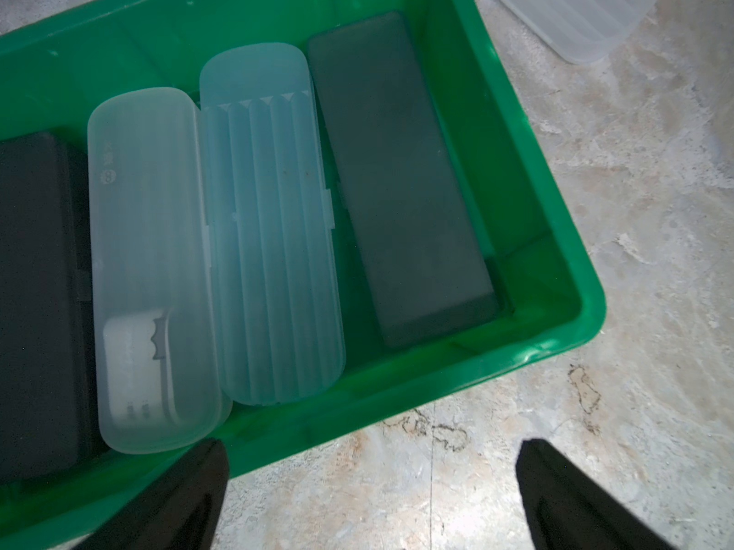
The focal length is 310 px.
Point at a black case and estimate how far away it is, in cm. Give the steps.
Position in the image: (30, 420)
Edges: (12, 139), (34, 476)
Size in pixels = √((34 − 12)² + (476 − 139)²) = 338 px
Real size ≈ 19.4 cm
Distance = focal length × real size ÷ size in pixels = 310 × 19.4 ÷ 338 = 17.8 cm
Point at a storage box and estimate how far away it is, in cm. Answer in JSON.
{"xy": [26, 83], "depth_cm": 18.2}
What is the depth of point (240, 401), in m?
0.179
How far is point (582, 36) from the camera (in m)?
0.228
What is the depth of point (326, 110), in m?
0.196
